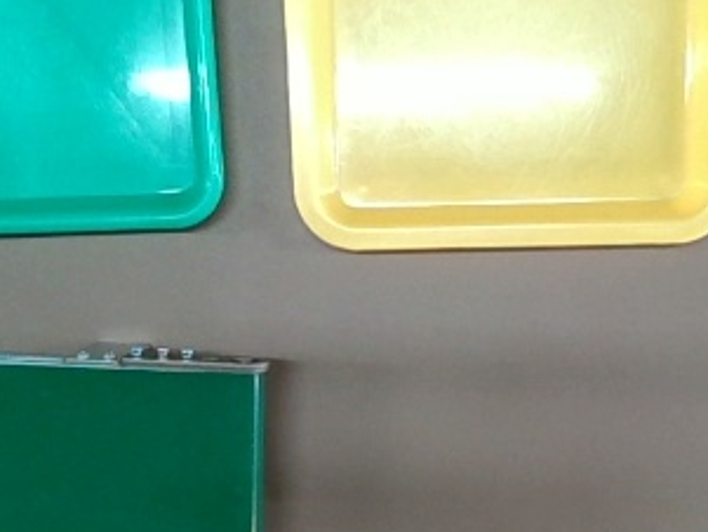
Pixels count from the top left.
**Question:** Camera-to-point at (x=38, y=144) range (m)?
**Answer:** 0.586

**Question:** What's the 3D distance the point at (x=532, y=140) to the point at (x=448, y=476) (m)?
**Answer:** 0.219

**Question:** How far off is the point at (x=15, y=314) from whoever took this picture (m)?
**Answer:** 0.595

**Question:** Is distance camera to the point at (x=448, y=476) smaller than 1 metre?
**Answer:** yep

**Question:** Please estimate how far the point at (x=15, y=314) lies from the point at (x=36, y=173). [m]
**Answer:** 0.090

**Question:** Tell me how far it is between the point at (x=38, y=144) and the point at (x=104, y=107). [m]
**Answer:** 0.048

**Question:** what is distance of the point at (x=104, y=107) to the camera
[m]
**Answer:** 0.580

